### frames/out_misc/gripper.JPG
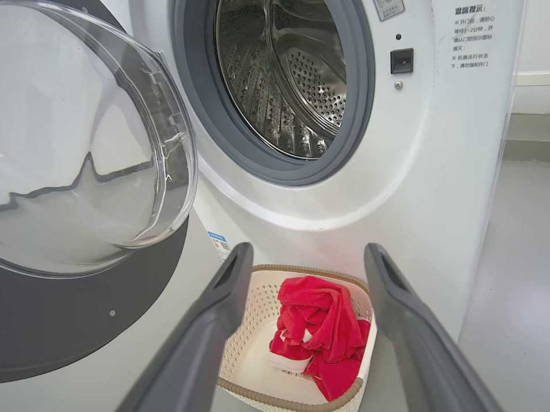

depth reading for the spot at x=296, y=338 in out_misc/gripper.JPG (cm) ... 44.6
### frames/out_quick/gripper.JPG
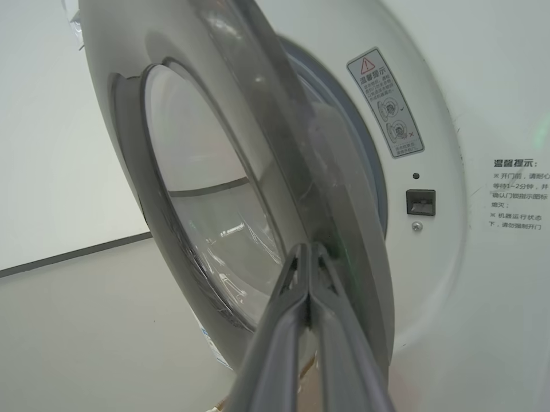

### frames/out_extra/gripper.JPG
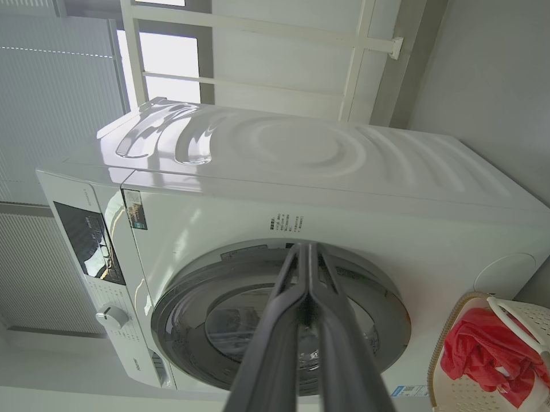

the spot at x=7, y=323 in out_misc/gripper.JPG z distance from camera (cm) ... 26.0
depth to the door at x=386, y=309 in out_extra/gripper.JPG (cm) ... 44.8
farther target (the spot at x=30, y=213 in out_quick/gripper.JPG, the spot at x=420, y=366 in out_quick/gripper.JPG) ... spot at x=30, y=213 in out_quick/gripper.JPG
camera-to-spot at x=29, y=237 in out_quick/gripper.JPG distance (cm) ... 142.9
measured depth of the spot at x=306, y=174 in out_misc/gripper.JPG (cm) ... 44.6
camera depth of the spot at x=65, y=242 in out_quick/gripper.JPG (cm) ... 149.6
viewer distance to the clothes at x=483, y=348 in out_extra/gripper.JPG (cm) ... 41.2
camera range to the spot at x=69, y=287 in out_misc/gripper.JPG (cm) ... 31.1
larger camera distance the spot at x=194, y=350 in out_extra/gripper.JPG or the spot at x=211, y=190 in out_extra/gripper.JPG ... spot at x=194, y=350 in out_extra/gripper.JPG
